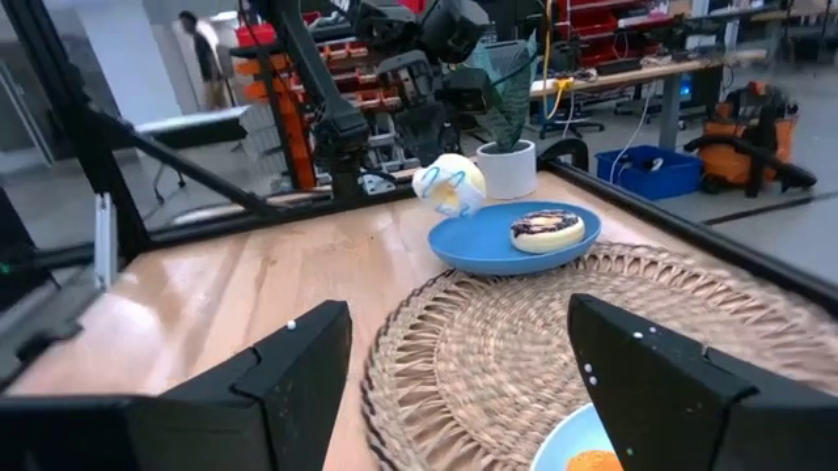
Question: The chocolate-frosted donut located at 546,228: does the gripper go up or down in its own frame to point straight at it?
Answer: down

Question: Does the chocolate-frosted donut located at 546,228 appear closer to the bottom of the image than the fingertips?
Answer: no

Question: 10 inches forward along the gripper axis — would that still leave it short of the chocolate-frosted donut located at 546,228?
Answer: yes

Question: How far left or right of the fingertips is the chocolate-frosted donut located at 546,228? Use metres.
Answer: right by 0.126

